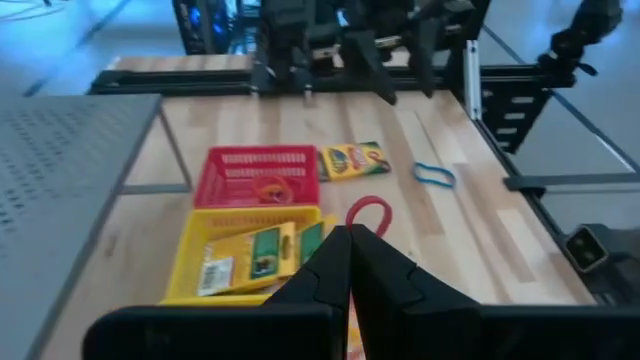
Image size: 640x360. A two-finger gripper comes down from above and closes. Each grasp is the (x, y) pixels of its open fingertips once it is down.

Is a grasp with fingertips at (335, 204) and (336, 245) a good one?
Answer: No

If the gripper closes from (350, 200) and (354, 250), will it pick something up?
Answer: Yes

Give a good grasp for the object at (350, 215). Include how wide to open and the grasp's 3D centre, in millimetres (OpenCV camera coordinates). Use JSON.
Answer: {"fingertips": [[338, 220], [398, 221]], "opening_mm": 64, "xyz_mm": [50, 41, 348]}

